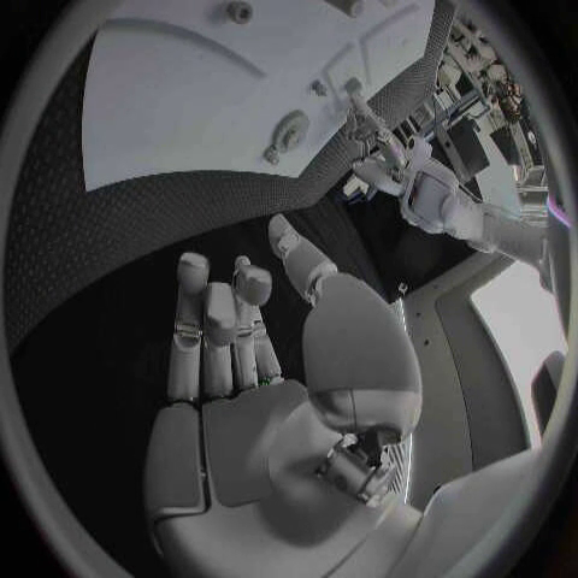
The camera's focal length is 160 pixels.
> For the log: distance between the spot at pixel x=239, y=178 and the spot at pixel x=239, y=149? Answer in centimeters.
Estimated: 5.8 cm.
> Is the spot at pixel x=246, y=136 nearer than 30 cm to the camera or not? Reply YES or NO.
YES
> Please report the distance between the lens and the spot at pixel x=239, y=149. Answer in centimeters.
About 17.2 cm.
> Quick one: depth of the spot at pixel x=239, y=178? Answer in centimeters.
Roughly 22.8 cm.
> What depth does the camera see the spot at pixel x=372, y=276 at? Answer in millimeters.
The camera is 2252 mm from the spot at pixel x=372, y=276.
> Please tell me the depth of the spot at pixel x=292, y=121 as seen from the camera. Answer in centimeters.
Somewhere near 17.0 cm.
